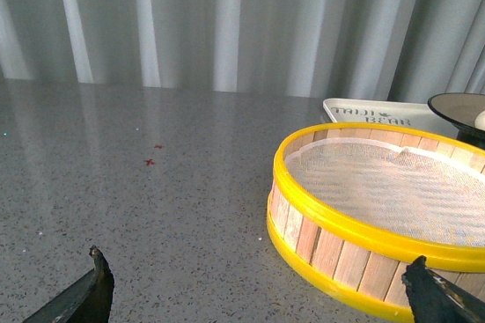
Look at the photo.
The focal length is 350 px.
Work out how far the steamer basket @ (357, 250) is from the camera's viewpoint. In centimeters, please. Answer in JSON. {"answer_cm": 23.0}
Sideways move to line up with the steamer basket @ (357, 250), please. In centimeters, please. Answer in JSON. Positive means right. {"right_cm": 7.8}
